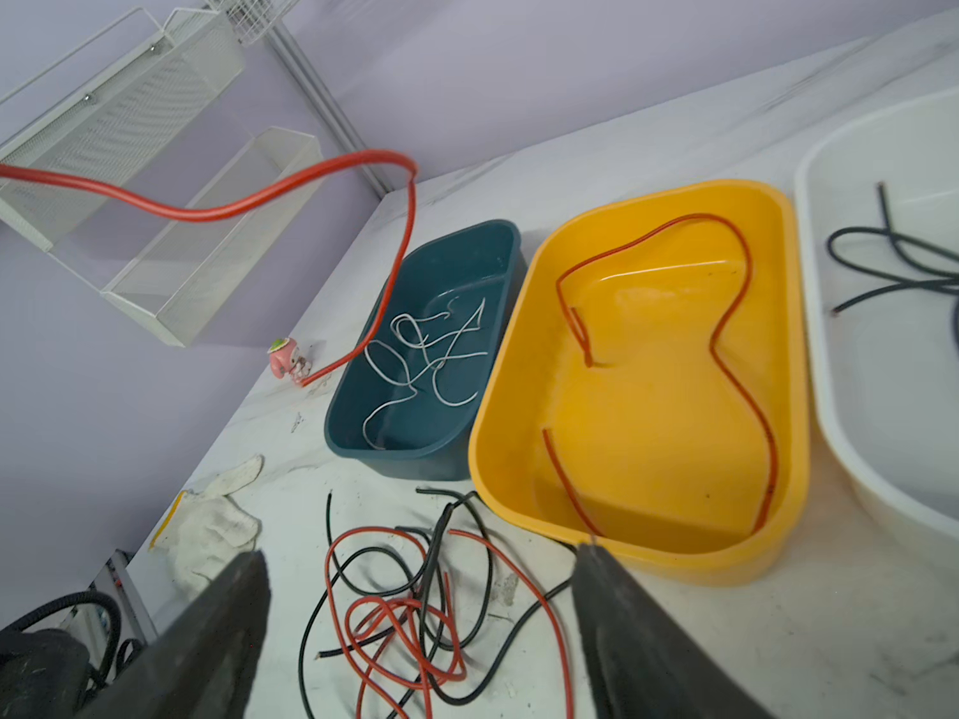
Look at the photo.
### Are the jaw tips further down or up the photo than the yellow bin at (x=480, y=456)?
The jaw tips are further down in the photo.

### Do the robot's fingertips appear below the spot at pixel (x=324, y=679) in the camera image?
No.

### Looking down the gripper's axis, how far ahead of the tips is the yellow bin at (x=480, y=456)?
Along the gripper's pointing direction, the yellow bin at (x=480, y=456) lies ahead of the fingertips by 0.143 metres.

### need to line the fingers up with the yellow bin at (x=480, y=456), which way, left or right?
Relative to the end effector, the yellow bin at (x=480, y=456) falls on the right.

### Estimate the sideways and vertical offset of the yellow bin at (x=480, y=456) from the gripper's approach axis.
In gripper coordinates, pointing the fingers straight at the yellow bin at (x=480, y=456) calls for a shift of 0.042 metres to the right and 0.103 metres down.

